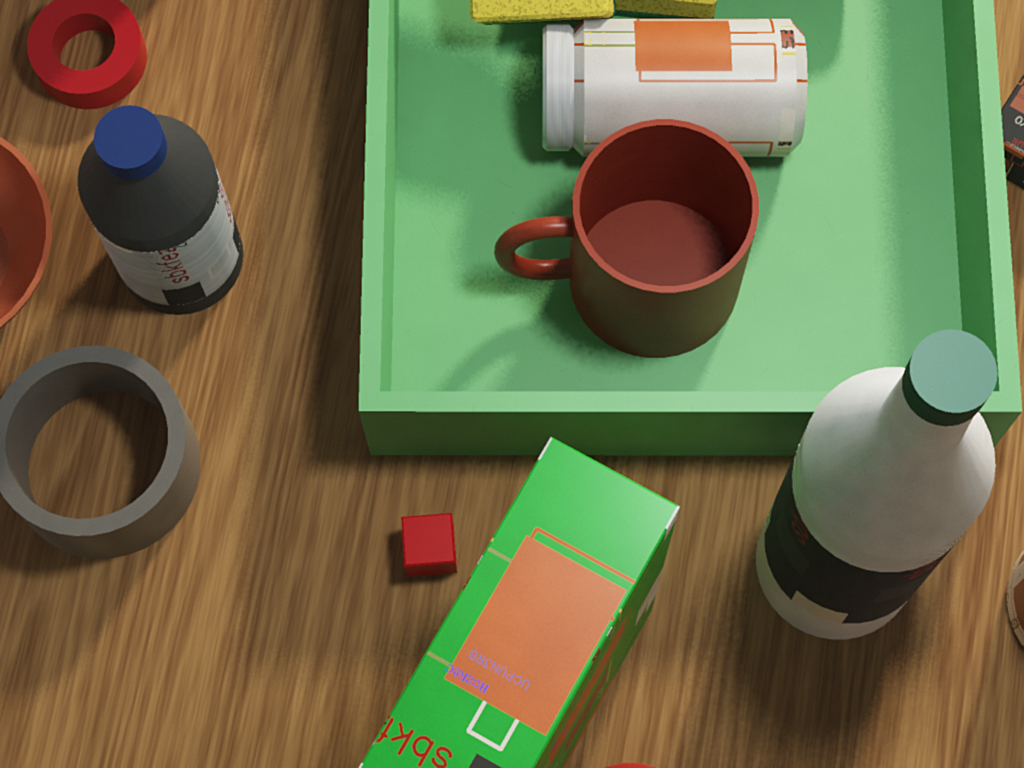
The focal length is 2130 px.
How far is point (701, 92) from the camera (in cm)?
102.2
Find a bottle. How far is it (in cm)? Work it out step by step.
Position in the image: (160, 210)
Edges: (100, 238), (219, 179)
Span in the image = √((219 - 100)² + (238 - 179)²) = 133 px
Physical span ≈ 6.1 cm
Distance = focal length × physical span / span in the image = 2130 × 6.1 / 133 = 97.7 cm
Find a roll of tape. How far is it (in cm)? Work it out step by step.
Position in the image: (59, 391)
Edges: (100, 346), (100, 558)
Span in the image = 558 - 346 = 212 px
Physical span ≈ 10.1 cm
Distance = focal length × physical span / span in the image = 2130 × 10.1 / 212 = 101.5 cm
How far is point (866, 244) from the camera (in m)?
1.066
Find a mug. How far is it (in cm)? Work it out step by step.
Position in the image: (653, 234)
Edges: (577, 178), (738, 293)
Span in the image = √((738 - 577)² + (293 - 178)²) = 198 px
Physical span ≈ 9.7 cm
Distance = focal length × physical span / span in the image = 2130 × 9.7 / 198 = 104.3 cm
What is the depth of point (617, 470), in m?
1.035
